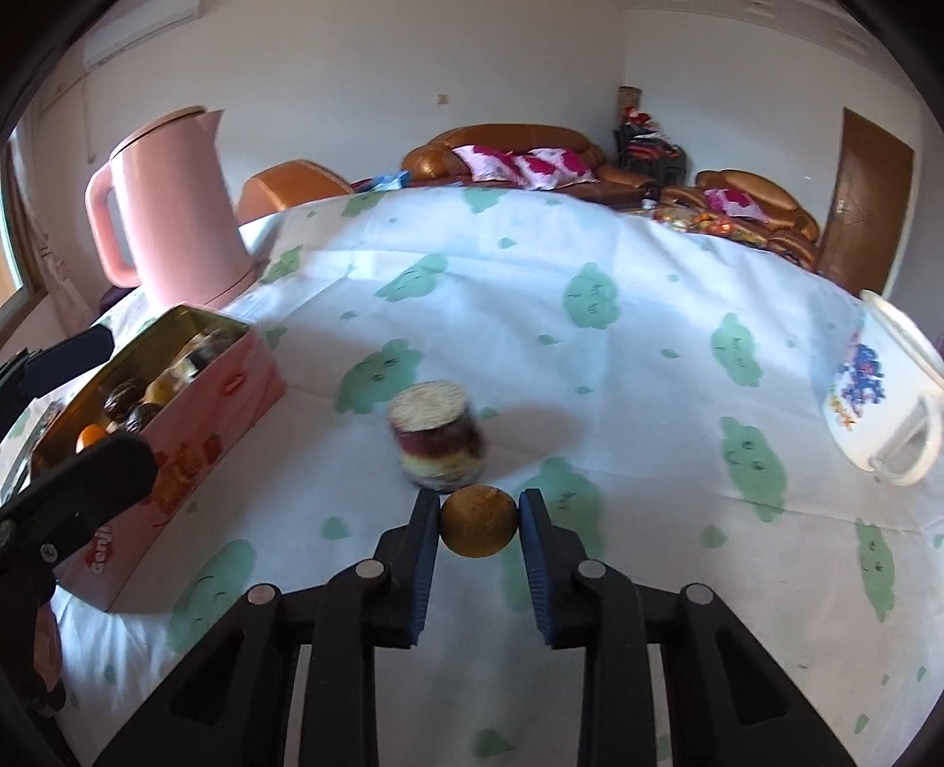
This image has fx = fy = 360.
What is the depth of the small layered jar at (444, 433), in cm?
14.0
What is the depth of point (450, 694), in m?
0.093
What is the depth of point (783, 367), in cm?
20.4
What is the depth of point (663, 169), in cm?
269.5
